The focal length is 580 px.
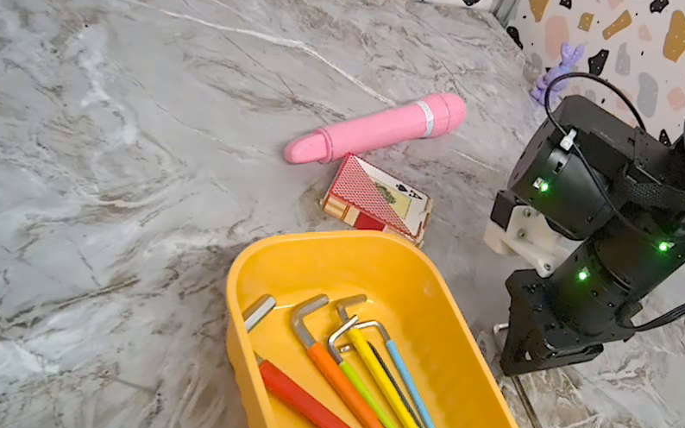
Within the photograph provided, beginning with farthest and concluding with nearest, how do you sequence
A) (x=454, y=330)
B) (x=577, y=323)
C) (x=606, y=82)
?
(x=606, y=82) > (x=454, y=330) > (x=577, y=323)

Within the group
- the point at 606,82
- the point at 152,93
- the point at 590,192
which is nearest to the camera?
the point at 590,192

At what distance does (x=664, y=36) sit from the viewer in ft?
2.541

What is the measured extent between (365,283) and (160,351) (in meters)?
0.158

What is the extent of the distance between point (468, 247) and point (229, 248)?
0.231 metres

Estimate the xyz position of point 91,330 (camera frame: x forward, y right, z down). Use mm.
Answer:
(391, -151, 70)

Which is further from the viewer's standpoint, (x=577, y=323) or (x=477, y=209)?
(x=477, y=209)

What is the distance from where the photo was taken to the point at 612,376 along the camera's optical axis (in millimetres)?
518

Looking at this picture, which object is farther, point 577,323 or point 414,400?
point 414,400

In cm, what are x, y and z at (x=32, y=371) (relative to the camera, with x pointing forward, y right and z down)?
(36.5, -17.3, 8.7)

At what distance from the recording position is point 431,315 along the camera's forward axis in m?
0.443

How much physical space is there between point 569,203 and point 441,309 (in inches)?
5.39

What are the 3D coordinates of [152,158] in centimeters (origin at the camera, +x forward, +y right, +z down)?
(49.9, -14.3, -3.8)

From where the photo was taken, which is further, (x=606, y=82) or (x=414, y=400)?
(x=606, y=82)

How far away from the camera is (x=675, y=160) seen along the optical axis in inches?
13.10

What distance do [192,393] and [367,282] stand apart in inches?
6.09

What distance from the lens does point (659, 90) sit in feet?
2.584

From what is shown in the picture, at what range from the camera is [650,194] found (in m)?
0.314

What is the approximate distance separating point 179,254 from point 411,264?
0.169 m

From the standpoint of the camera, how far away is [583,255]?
1.247ft

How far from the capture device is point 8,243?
41.2 cm

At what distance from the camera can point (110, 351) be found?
1.266 ft

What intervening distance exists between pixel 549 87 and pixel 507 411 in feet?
1.758
